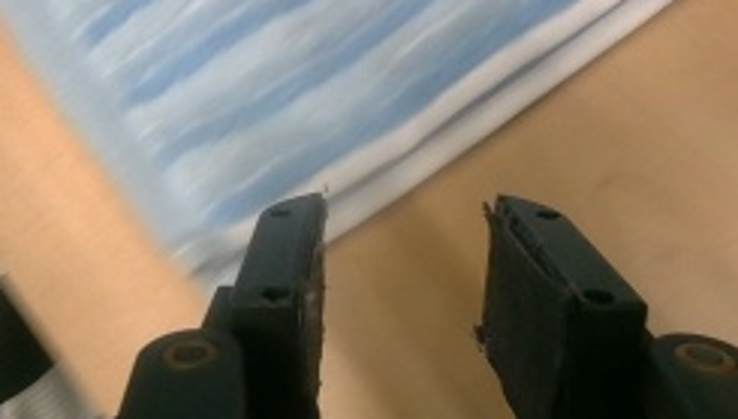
Could you work out the distance between point x=697, y=49 and point x=480, y=134?
A. 2.2 inches
B. 8.0 inches
C. 4.2 inches
D. 1.2 inches
A.
Camera distance of point x=733, y=119?
A. 13.1 inches
B. 6.3 inches
C. 27.2 inches
B.
How much distance separates the camera from point x=480, y=134?
A. 19.6 inches
B. 11.2 inches
C. 6.4 inches
C.
Estimate depth: point x=697, y=49.
A. 12.2 inches
B. 1.8 inches
C. 6.4 inches
D. 3.4 inches
C.
Q: distance between point x=269, y=299 and point x=733, y=119?
A. 5.2 inches
B. 7.3 inches
A.
Out of point x=546, y=354 and point x=405, y=305, which one is the farther away?
A. point x=405, y=305
B. point x=546, y=354
A.
How far does point x=269, y=299 lie from the point of view of this shot?
A. 1.5 inches
B. 4.5 inches
C. 3.1 inches
D. 2.1 inches
C.
what is distance of point x=616, y=140 to the camera
A. 6.3 inches
B. 3.0 inches
A.
